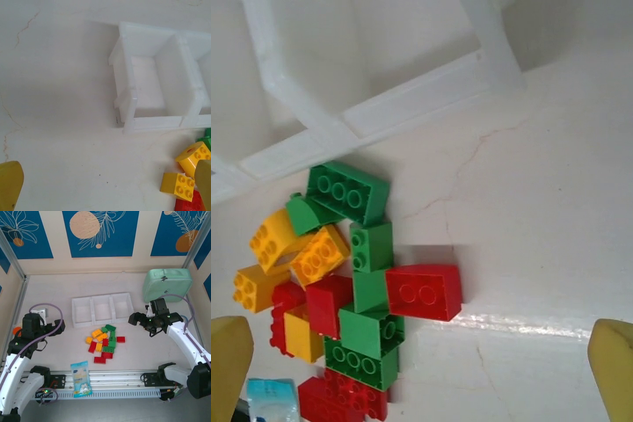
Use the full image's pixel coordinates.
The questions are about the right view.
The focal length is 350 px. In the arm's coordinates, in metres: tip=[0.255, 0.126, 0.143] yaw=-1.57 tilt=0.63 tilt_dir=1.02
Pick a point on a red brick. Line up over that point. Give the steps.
Red brick: pixel (424, 292)
Where the gripper would land: (537, 239)
Gap right in the image: about -0.064 m
Gap up in the image: about -0.040 m
Image right, in the arm's axes = (cos(yaw), sin(yaw)) = (cos(-1.57), sin(-1.57)) = (0.001, -1.000)
Image up, in the arm's axes = (-sin(yaw), cos(yaw)) = (1.000, 0.001)
Move = gap right * image right + gap up * image up = -0.064 * (0.001, -1.000) + (-0.040) * (1.000, 0.001) = (-0.040, 0.064) m
Goal = tip + move = (0.255, 0.126) + (-0.040, 0.064) = (0.215, 0.190) m
Distance to move = sqrt((-0.040)^2 + 0.064^2) = 0.075 m
Lined up already (within 0.02 m)? 0.075 >= 0.02, so no
